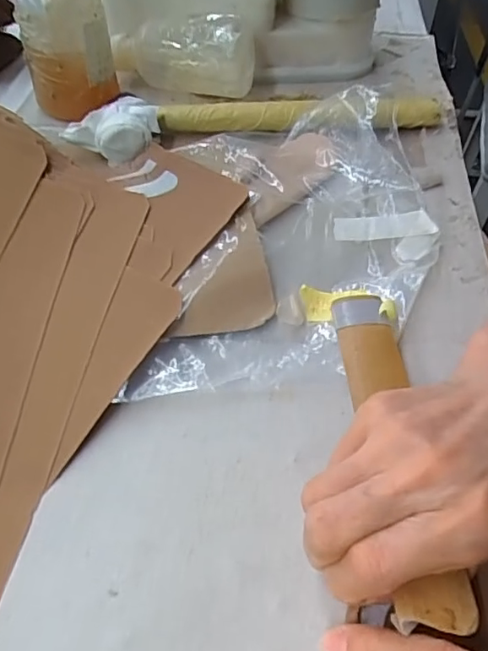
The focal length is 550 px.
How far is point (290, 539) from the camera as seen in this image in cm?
24.8

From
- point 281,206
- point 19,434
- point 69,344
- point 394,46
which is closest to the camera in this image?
point 19,434

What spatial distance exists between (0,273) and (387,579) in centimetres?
26.0

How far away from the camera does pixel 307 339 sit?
31.6cm

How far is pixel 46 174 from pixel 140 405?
0.182 m

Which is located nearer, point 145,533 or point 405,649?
point 405,649

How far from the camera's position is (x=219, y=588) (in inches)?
9.35

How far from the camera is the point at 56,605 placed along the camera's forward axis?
234 millimetres

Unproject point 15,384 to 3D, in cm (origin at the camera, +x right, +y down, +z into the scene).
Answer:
(-11.5, 2.9, 29.2)

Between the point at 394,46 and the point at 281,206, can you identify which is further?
the point at 394,46

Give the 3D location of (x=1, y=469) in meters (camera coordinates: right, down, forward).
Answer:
(-0.110, 0.065, 0.267)

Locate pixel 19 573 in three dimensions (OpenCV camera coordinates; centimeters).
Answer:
(-9.1, 10.1, 24.2)

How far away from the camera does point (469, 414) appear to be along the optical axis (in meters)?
0.222

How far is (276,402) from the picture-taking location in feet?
0.950

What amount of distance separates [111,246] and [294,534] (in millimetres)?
197

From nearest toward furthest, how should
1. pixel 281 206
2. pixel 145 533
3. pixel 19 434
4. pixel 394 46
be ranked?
pixel 145 533 → pixel 19 434 → pixel 281 206 → pixel 394 46

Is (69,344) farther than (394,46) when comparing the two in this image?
No

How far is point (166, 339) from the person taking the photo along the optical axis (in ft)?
1.003

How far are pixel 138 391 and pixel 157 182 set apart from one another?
16.0 cm

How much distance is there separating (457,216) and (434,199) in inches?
0.91

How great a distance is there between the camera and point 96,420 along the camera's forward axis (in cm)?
28.0

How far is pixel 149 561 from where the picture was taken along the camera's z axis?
245 millimetres

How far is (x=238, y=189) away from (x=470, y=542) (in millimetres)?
265
